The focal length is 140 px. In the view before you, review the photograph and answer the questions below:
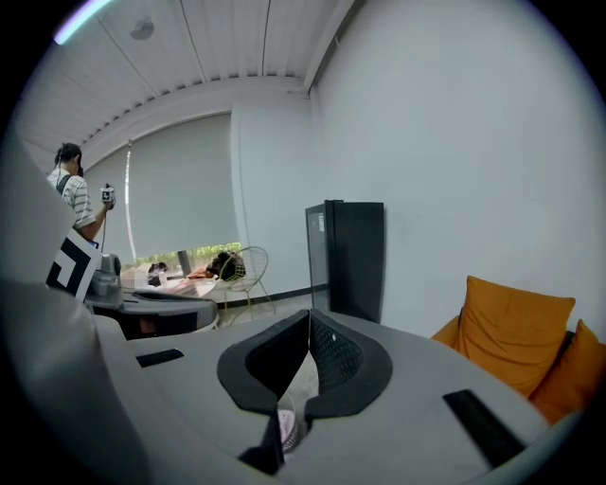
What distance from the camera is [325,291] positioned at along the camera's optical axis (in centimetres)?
83.4

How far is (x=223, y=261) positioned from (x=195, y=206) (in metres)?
0.772

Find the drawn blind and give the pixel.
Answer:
(181, 189)

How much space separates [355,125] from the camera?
0.906 meters

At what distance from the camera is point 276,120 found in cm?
139.2

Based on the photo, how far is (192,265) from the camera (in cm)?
159.2

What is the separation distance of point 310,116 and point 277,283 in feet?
6.965

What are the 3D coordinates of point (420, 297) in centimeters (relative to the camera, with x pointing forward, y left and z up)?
(62.8, -59.5, -30.7)

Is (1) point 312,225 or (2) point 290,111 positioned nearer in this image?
(1) point 312,225

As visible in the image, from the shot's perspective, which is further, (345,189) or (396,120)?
(345,189)

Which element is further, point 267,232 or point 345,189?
point 267,232

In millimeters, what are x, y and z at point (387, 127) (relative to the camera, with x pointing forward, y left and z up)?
(647, -454, 667)

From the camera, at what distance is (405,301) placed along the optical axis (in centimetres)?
73.3

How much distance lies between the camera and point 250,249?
1.523 meters

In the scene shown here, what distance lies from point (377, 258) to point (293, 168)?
1.307m

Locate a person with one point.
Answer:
(76, 195)

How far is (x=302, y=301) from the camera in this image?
1613 mm

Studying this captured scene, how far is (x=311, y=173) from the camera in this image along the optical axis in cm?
157.7

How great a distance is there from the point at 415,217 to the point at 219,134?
2.188 meters
